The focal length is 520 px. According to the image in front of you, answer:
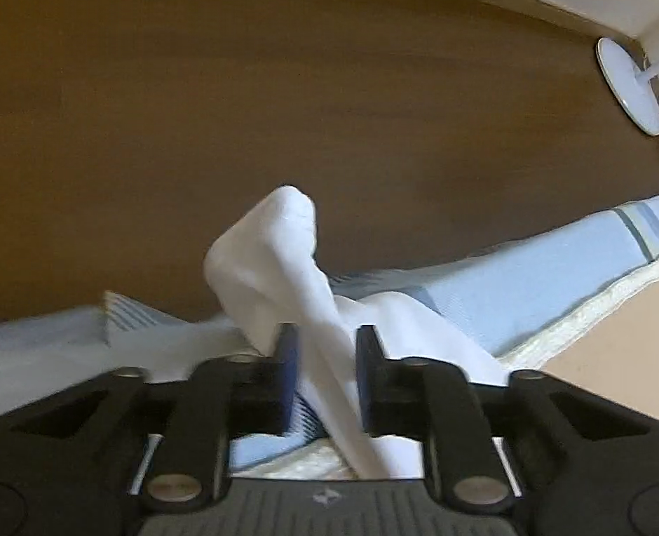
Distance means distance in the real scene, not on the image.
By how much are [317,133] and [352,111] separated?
3.74 inches

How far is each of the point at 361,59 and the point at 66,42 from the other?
53.2 centimetres

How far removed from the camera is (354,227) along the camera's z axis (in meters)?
0.820

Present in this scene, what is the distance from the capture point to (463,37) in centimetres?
112.2

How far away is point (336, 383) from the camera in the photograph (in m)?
0.160

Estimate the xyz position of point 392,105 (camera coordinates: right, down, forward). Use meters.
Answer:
(0.116, -0.297, 0.933)

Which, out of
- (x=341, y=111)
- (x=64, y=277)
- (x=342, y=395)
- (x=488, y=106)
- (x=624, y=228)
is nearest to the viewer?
(x=342, y=395)

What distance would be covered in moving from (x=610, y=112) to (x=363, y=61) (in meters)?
0.931

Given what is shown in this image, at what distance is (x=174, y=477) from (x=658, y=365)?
0.371 meters

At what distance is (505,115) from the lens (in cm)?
110.3

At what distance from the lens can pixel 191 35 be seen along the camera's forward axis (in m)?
0.766

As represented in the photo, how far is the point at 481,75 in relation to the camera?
1103mm

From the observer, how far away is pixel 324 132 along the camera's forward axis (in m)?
0.843

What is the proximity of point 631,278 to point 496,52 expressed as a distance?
1004mm

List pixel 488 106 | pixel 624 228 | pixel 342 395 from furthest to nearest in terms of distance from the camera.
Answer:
pixel 488 106, pixel 624 228, pixel 342 395

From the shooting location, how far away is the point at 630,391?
0.299m

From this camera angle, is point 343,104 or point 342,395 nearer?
point 342,395

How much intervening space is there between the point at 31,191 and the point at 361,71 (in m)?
0.612

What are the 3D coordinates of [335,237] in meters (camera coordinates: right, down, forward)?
(0.009, -0.046, 0.799)

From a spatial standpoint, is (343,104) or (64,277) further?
(343,104)

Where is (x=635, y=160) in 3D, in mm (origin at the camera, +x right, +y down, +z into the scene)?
(935, -308, 1389)

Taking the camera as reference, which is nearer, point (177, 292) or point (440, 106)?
point (177, 292)

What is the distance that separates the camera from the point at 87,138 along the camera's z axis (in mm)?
646
